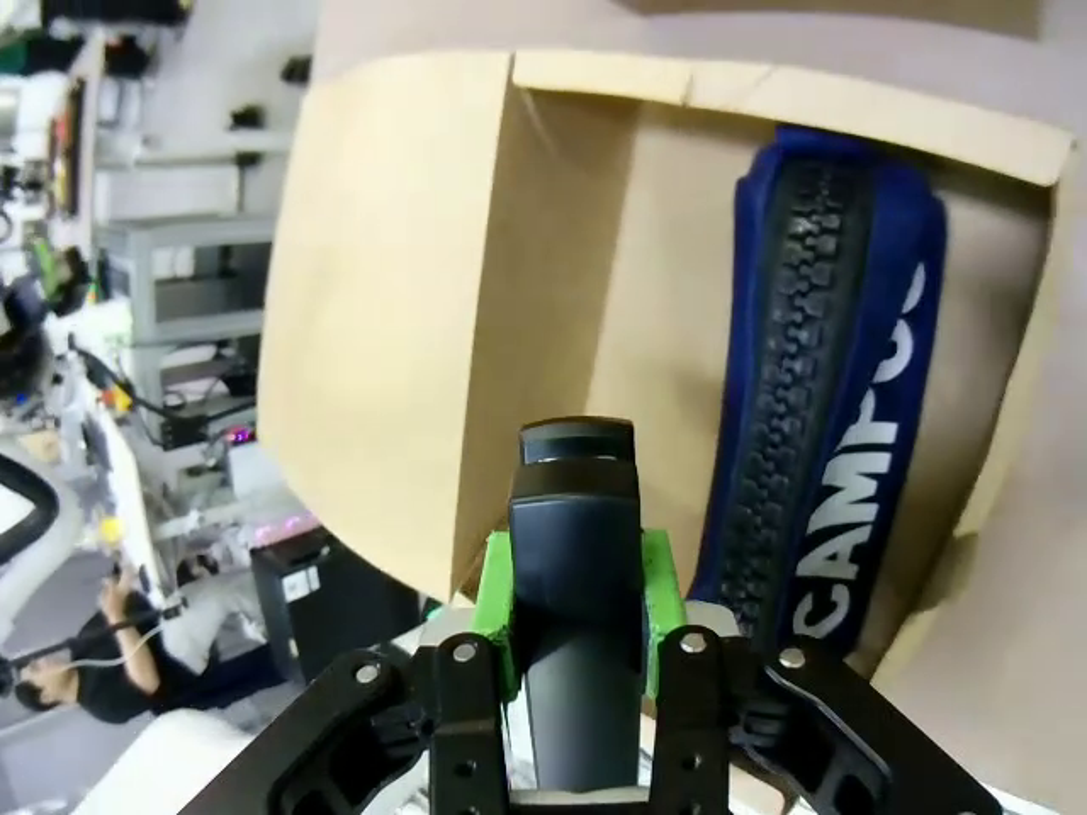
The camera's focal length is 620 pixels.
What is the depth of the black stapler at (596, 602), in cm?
12.9
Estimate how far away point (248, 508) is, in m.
1.871
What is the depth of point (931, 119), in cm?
11.7
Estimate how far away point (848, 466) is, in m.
0.202
